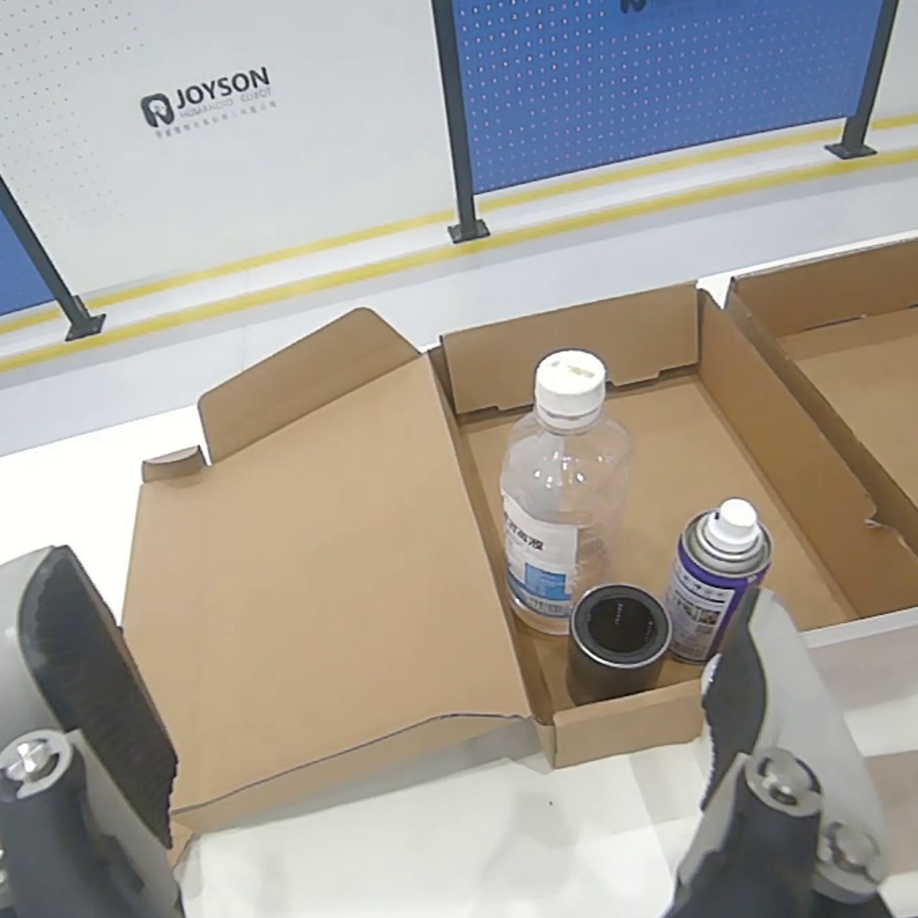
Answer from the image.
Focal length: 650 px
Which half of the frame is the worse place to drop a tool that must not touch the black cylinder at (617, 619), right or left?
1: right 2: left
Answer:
1
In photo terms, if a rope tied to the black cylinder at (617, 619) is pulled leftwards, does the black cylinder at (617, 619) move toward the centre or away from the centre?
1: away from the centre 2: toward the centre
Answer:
2
